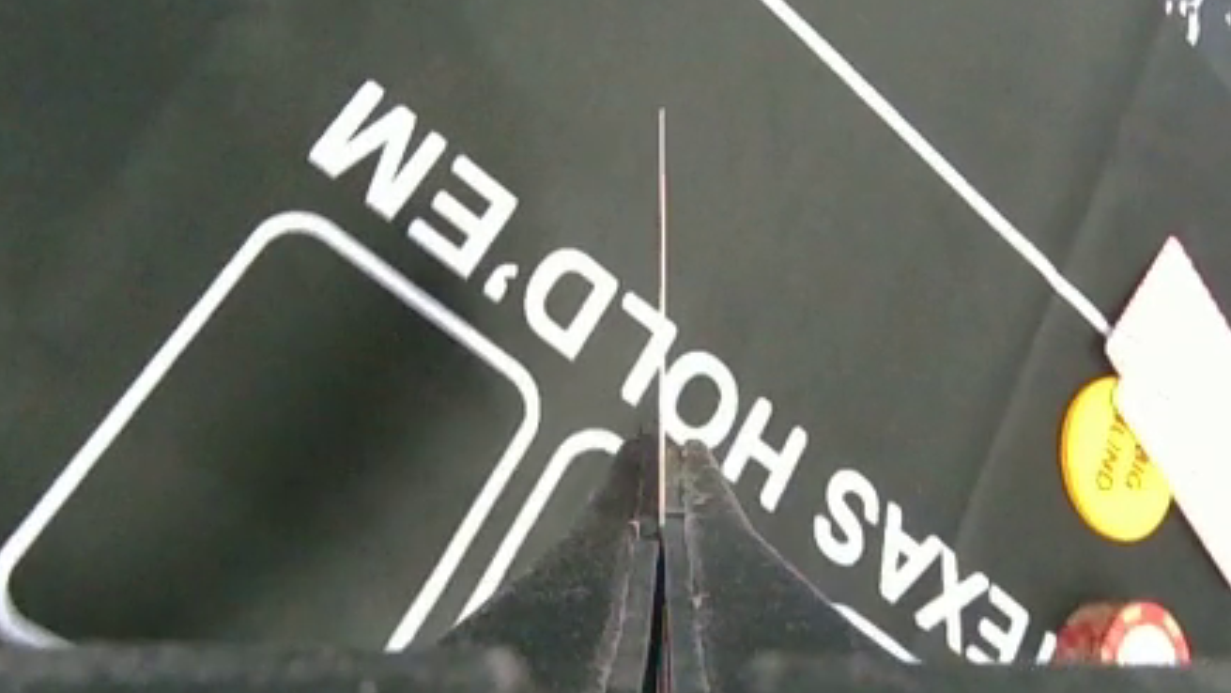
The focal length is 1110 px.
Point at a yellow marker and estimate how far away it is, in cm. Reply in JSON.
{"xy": [1119, 494], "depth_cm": 33.4}
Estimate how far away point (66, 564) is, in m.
0.19
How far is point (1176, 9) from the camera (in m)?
0.39
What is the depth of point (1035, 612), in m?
0.31
